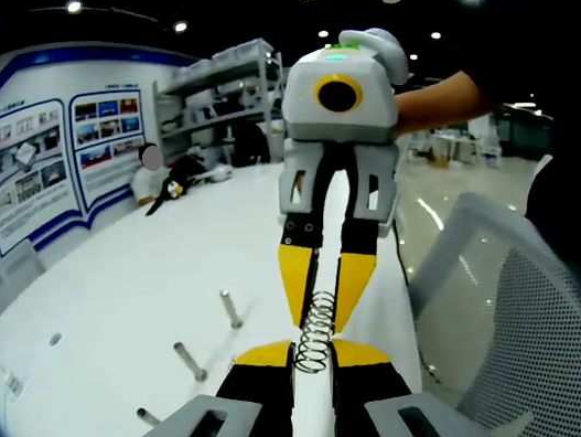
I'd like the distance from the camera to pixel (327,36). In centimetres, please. 344.5 centimetres.
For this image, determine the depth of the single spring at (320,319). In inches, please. 5.0 inches.
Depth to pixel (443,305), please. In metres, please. 0.233 metres.
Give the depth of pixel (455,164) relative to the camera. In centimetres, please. 377.3 centimetres.
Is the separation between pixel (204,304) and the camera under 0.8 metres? Yes.
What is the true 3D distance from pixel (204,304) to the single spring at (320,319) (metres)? 0.270 metres.
